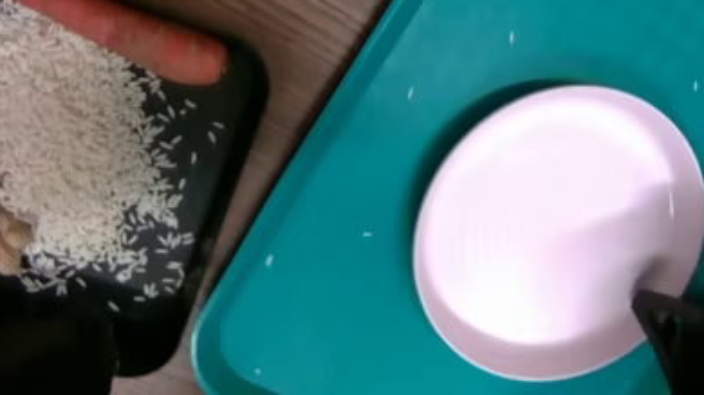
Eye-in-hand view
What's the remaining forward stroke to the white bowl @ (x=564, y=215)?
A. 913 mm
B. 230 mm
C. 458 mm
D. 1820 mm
B
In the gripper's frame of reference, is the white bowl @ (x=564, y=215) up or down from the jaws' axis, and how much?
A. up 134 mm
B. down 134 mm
B
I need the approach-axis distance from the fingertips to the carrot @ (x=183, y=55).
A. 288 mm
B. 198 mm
B
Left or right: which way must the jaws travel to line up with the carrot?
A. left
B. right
A
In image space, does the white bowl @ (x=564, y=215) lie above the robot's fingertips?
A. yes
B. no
A
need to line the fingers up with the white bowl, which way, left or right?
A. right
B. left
A
